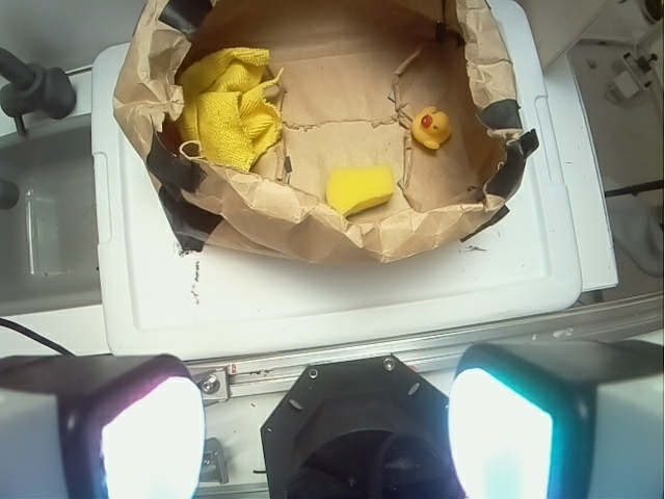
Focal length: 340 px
The photo places the point at (270, 159) at a depth of 0.289 metres.
The distance from the camera to the sponge at (361, 189) is 0.266 metres.
The z-distance from the camera to the point at (376, 290) is 0.281 metres.
